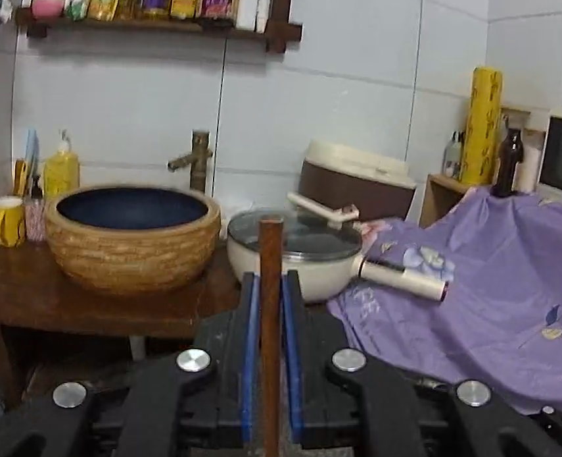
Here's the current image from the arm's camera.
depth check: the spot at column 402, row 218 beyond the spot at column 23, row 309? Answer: Yes.
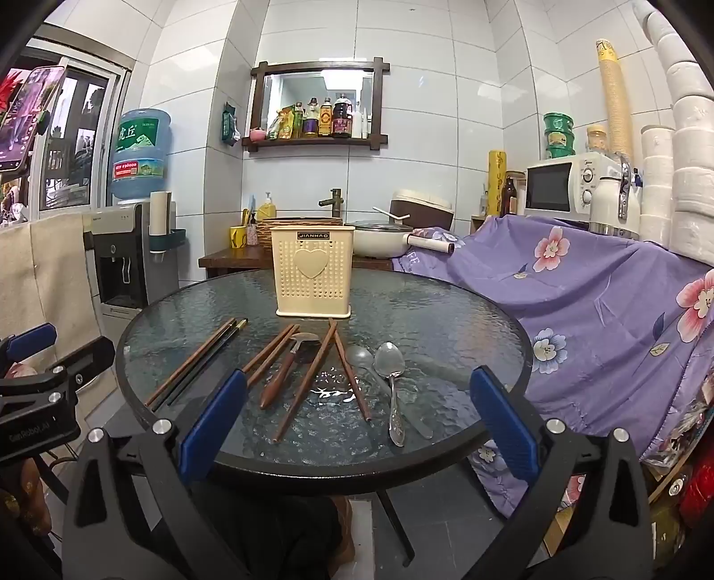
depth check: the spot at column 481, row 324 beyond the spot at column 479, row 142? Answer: No.
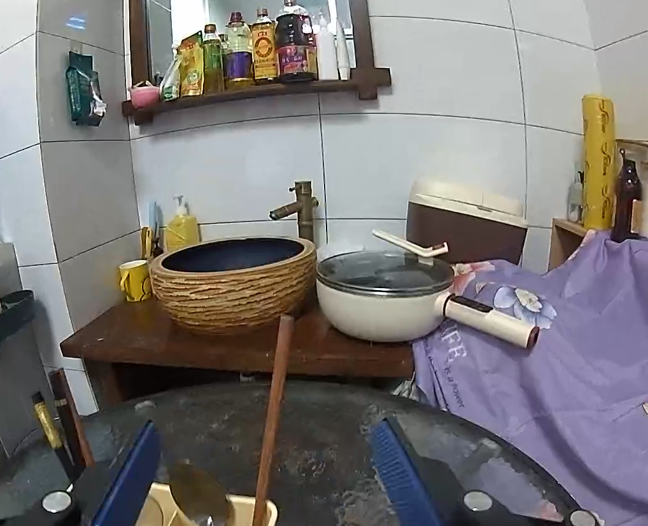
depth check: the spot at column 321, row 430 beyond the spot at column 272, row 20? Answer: No.
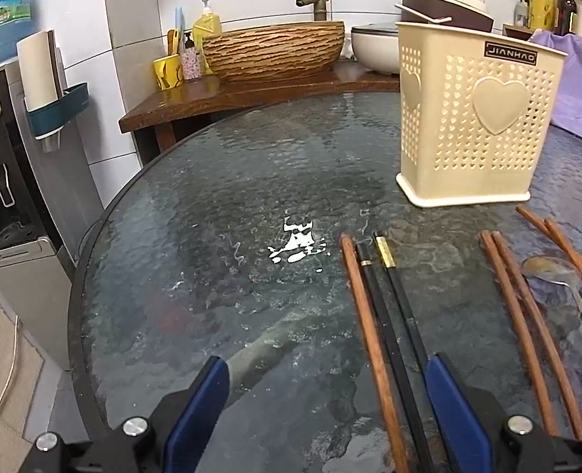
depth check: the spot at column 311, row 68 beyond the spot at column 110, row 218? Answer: Yes.
